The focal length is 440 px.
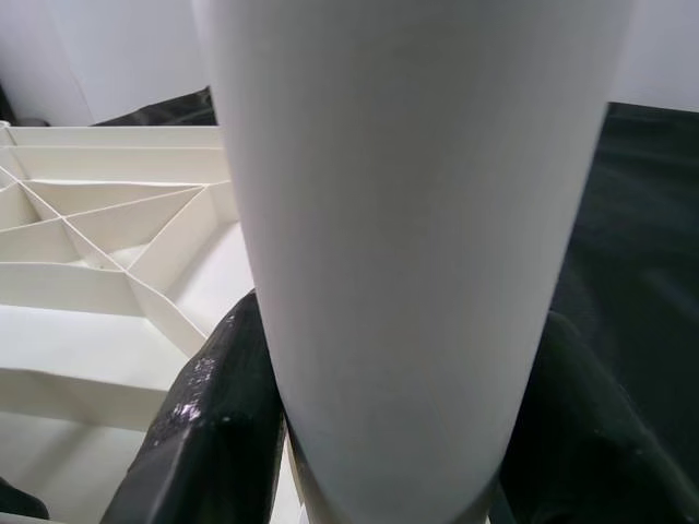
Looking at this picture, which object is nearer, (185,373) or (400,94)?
(400,94)

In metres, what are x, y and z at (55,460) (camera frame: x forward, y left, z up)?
(0.210, 0.141, -0.097)

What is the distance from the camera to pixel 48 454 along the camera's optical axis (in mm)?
212

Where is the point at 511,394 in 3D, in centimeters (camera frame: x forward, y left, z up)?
(5.8, -2.1, -1.8)

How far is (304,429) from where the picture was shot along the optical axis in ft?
0.201

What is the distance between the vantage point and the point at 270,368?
0.064m

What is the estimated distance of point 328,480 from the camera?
0.207ft

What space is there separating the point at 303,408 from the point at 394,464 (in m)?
0.014

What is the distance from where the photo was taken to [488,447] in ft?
0.194

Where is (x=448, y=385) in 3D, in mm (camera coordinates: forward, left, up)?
(53, -12, -15)

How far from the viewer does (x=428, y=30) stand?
0.041 meters

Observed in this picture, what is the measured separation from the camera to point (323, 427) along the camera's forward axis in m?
0.058

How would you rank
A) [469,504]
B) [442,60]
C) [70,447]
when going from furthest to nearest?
1. [70,447]
2. [469,504]
3. [442,60]

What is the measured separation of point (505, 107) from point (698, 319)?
0.327m

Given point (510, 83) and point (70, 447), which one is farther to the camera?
point (70, 447)

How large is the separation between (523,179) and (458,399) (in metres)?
0.027

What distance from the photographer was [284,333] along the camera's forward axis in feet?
0.183

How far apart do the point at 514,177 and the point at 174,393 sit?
5.3 centimetres

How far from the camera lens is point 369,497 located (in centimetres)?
6.1

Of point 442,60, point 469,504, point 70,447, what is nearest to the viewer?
point 442,60

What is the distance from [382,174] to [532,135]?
0.055 feet
